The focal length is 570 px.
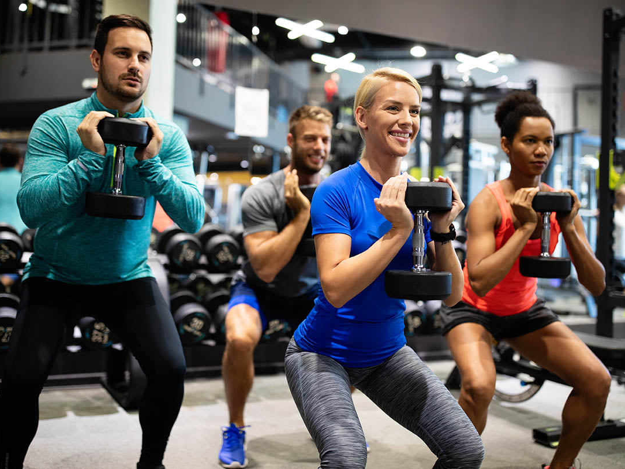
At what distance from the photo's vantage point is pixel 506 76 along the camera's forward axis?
8488 millimetres

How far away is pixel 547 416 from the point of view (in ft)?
10.7

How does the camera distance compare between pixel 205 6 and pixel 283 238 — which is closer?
pixel 283 238

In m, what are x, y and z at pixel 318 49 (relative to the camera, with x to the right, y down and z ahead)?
(0.07, -2.34, 7.27)

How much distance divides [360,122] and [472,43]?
13.1 feet

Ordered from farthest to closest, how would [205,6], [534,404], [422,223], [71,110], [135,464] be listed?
1. [205,6]
2. [534,404]
3. [135,464]
4. [71,110]
5. [422,223]

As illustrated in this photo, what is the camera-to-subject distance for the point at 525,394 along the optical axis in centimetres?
306

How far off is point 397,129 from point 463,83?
5168 mm

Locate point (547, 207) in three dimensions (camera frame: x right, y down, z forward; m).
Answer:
(0.84, -0.10, 2.03)

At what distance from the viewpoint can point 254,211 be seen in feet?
8.64

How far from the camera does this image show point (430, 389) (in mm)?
1493

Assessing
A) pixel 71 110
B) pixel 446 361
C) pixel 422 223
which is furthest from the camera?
pixel 446 361

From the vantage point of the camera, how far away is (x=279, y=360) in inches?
164

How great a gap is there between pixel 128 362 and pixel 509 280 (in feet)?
6.94

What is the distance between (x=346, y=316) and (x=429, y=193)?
404 mm

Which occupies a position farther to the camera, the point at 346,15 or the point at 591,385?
the point at 346,15

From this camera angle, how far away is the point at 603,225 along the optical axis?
3744 mm

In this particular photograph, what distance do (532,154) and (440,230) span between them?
0.97m

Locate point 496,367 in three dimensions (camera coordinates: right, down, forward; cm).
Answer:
(103, 74, 319)

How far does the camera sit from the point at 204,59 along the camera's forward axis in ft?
28.9

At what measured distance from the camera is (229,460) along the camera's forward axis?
2.40 metres

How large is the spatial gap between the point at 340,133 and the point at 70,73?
12.1 ft

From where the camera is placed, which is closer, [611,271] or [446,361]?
[611,271]
